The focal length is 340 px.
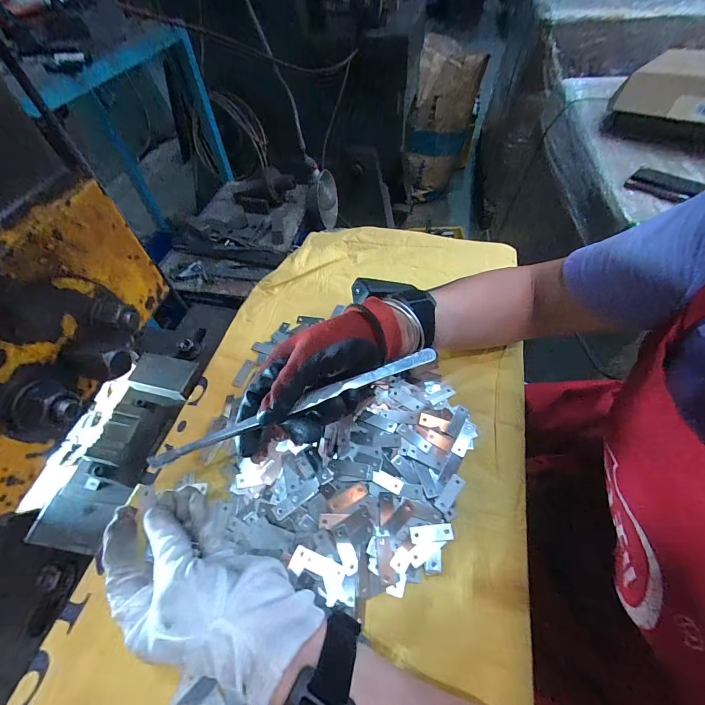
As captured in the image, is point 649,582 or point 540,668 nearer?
point 649,582

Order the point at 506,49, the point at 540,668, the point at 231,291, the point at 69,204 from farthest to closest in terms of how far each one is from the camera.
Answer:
the point at 506,49 > the point at 231,291 > the point at 540,668 > the point at 69,204

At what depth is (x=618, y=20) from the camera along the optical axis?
2.895 ft

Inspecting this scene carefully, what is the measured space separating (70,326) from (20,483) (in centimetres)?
8.4

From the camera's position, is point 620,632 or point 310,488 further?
point 620,632

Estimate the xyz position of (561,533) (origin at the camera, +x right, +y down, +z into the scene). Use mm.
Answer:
(238, 206, 385)

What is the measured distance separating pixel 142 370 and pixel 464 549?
0.369m

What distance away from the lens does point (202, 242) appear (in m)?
0.855

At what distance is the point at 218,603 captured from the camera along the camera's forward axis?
19.3 centimetres

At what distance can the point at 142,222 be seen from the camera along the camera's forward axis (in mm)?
1219

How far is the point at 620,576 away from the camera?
24.1 centimetres

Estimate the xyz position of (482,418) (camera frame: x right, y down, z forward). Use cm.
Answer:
(12.9, 6.5, 33.5)

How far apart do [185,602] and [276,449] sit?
0.137m

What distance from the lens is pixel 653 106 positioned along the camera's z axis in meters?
0.684

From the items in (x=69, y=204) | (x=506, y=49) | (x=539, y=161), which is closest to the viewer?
(x=69, y=204)

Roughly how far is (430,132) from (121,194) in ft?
3.922

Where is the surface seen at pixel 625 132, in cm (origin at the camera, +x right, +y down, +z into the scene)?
(58.0, -46.8, 71.9)

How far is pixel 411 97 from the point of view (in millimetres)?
1141

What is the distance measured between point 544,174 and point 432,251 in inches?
38.55

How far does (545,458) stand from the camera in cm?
42.6

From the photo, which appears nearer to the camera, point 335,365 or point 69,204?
point 69,204

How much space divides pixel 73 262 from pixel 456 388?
32.6 centimetres

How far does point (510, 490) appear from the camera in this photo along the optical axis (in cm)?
29.6
